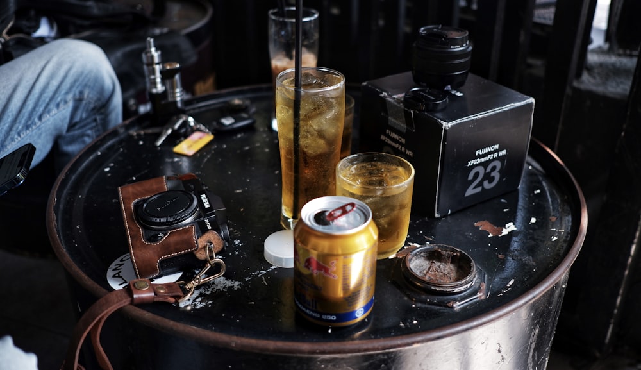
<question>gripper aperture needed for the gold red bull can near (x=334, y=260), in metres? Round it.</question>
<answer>0.06m</answer>
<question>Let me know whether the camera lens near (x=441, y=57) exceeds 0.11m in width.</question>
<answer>nope</answer>
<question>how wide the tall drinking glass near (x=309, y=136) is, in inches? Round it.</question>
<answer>2in</answer>
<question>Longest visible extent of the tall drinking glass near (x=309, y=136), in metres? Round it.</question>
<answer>0.15m</answer>
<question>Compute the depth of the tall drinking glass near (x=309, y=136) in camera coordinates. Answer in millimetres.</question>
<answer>813mm</answer>
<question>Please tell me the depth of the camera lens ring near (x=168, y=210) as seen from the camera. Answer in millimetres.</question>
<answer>820mm</answer>
